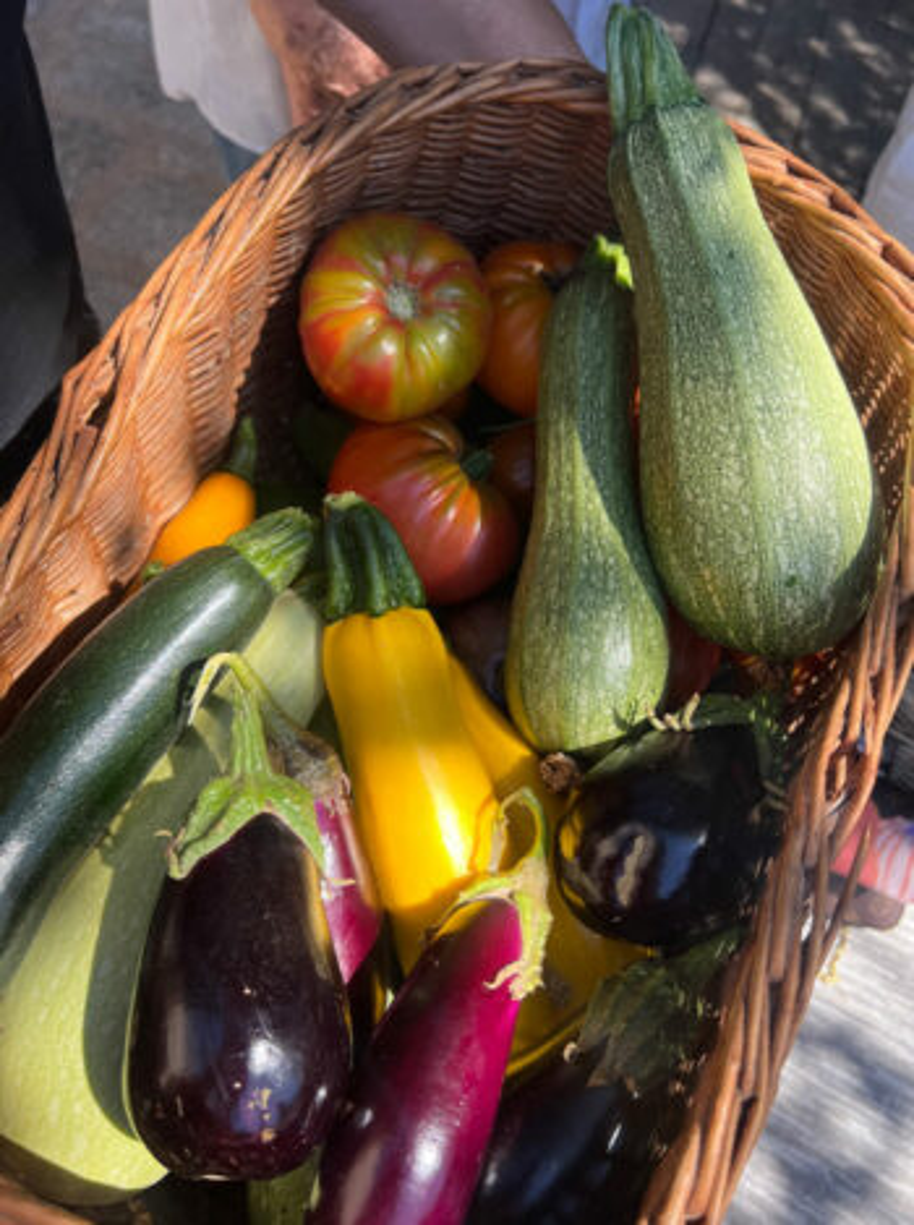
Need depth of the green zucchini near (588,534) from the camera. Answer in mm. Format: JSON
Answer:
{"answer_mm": 679}
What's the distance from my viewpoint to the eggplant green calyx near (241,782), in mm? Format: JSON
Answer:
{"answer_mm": 585}
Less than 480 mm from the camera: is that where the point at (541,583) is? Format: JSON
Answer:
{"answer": false}
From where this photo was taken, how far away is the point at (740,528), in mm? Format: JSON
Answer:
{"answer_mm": 641}
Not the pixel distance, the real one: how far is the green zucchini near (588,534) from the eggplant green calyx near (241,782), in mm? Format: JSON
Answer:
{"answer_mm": 183}
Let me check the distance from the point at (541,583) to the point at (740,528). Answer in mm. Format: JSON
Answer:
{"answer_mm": 86}
